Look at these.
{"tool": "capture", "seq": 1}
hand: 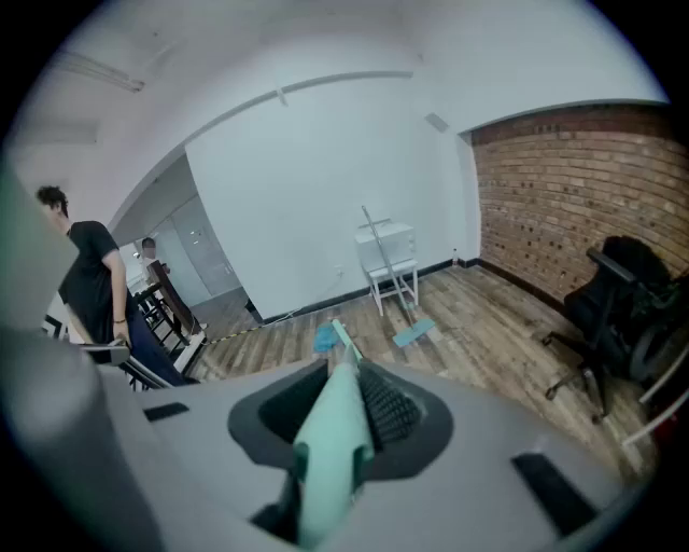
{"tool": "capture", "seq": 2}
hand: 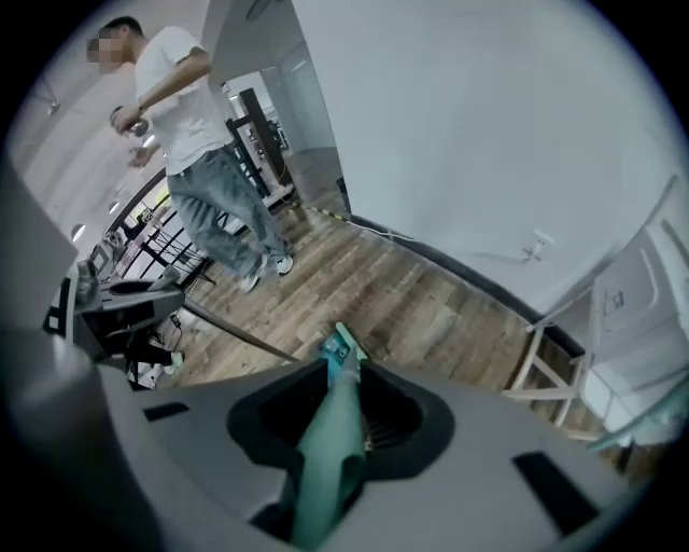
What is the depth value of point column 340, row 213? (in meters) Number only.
1.31
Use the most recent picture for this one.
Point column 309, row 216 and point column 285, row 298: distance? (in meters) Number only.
0.81
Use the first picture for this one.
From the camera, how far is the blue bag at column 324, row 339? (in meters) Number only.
1.33
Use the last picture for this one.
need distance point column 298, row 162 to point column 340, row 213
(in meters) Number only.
2.32
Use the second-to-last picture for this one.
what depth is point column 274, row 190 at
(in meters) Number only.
1.23
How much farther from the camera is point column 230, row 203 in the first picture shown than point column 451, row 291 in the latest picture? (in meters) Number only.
0.47
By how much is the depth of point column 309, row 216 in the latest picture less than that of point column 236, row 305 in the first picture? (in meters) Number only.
1.12
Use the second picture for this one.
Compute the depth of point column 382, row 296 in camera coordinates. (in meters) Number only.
0.82
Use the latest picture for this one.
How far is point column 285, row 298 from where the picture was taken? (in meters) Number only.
0.94
